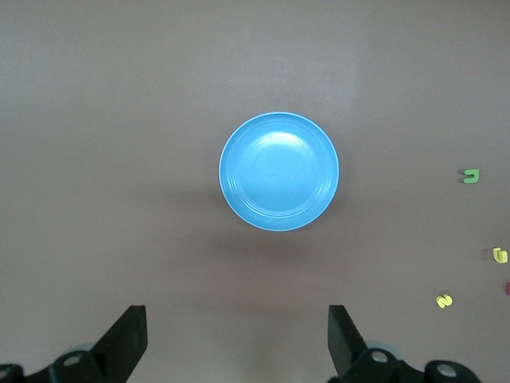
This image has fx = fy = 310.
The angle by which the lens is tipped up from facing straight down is 11 degrees.
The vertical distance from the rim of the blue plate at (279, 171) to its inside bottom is 0.7 inches.
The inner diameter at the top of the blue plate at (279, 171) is 7.3 inches.
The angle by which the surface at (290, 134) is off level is 6 degrees.
